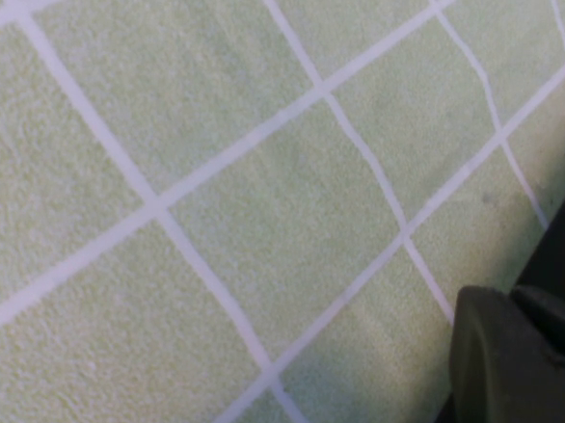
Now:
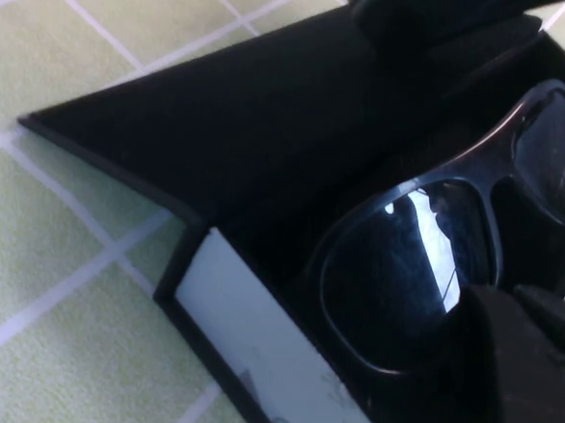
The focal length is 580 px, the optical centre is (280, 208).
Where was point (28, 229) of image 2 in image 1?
[182, 350]
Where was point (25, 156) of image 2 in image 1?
[182, 234]
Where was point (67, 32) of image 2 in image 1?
[239, 17]
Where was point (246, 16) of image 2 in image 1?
[440, 2]
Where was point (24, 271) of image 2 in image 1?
[175, 411]
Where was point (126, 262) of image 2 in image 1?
[281, 389]
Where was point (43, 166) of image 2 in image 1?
[202, 249]
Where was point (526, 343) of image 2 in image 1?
on the gripper
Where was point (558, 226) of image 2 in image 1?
out of view
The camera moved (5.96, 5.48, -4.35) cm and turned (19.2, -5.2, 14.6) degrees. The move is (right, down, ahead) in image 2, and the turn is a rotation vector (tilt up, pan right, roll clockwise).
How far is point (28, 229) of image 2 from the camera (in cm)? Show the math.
In image 1: (182, 350)
Lens distortion: small
With the camera's turn undone = (182, 350) rotated by (-19.2, 5.2, -14.6) degrees = (296, 597)
Shift in y = 597 - 229 = 368 px
Pixels from centre = 597 - 208 = 389 px
Depth = (focal length * move down - pixels from centre * move ahead) / shift = (580 * 5.48 - 389 * (-4.35)) / 368 = (3178.4 - (-1692.15)) / 368 = 4870.55 / 368 = 13.2 cm
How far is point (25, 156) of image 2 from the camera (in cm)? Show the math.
In image 1: (182, 234)
Lens distortion: small
With the camera's turn undone = (182, 234) rotated by (-19.2, 5.2, -14.6) degrees = (266, 456)
Shift in y = 456 - 156 = 300 px
Pixels from centre = 456 - 208 = 248 px
Depth = (focal length * move down - pixels from centre * move ahead) / shift = (580 * 5.48 - 248 * (-4.35)) / 300 = (3178.4 - (-1078.8)) / 300 = 4257.2 / 300 = 14.2 cm
